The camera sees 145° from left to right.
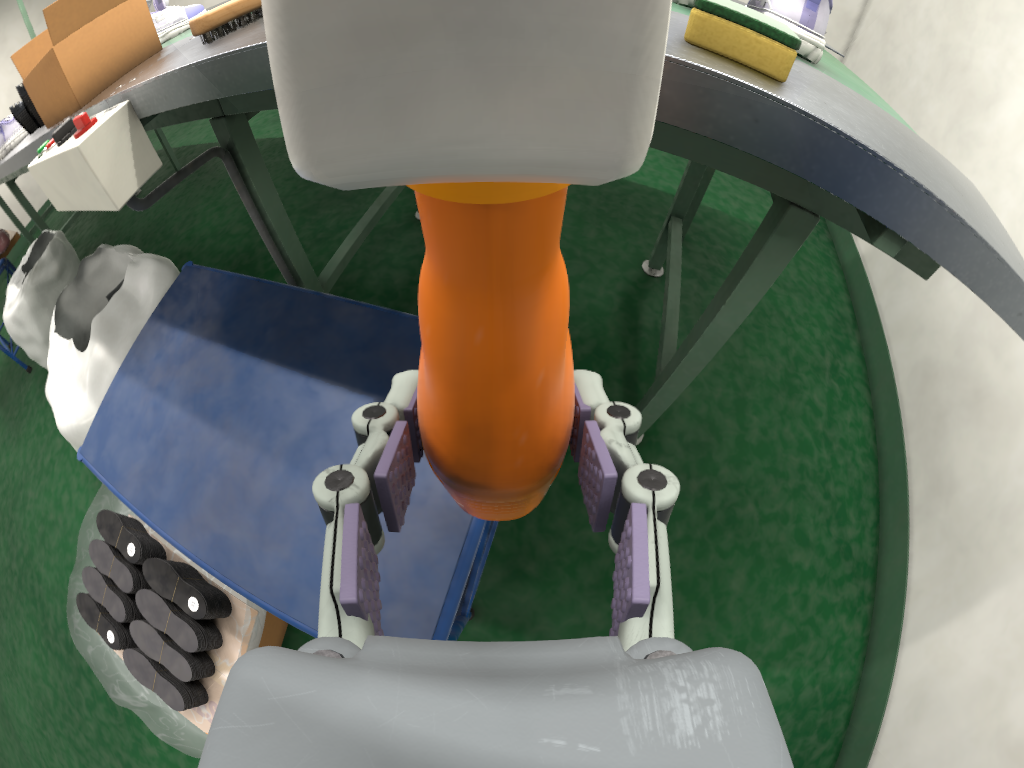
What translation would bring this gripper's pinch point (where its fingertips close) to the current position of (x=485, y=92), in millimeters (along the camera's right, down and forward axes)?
(4, -28, -122)

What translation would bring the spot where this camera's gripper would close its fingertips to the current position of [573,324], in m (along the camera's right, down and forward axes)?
(0.166, -0.168, 0.904)

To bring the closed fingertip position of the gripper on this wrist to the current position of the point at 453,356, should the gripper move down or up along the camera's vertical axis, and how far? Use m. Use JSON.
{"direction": "up", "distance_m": 0.019}

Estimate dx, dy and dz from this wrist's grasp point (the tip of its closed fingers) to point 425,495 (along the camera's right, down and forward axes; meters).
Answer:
(-0.065, 0.077, 0.175)

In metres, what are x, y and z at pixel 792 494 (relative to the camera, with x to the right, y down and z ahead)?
(0.725, 0.286, 0.847)

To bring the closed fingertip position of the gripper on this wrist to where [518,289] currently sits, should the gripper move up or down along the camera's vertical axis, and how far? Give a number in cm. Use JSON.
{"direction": "up", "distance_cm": 3.0}

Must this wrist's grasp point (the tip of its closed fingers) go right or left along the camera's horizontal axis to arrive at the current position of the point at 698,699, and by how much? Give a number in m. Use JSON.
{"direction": "right", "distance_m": 0.028}

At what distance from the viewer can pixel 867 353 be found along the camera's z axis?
1.044 m

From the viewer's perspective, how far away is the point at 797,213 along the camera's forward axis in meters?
0.309

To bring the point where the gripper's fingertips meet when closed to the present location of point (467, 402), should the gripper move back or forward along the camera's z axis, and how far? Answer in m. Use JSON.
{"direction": "back", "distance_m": 0.047}

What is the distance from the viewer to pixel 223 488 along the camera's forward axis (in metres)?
0.303

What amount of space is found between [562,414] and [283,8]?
0.104 m

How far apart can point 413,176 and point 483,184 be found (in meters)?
0.029

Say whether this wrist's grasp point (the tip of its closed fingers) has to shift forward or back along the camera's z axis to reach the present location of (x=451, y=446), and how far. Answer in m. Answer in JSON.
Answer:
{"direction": "back", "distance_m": 0.035}

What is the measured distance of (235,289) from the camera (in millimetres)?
406

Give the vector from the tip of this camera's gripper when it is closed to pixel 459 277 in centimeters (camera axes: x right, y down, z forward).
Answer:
(-0.4, -3.2, -6.8)

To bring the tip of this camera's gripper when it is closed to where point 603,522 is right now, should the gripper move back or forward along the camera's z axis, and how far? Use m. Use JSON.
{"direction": "back", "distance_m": 0.034}

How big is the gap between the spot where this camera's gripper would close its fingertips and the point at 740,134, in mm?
193

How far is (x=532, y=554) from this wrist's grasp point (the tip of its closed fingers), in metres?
0.731
